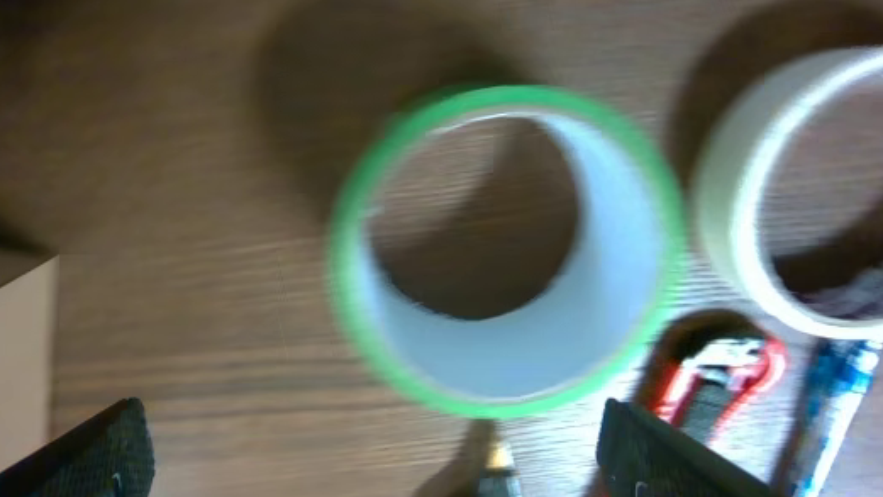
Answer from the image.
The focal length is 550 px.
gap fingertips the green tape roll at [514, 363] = 8.2 centimeters
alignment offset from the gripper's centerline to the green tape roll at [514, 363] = right: 4.0 centimeters / down: 3.6 centimeters
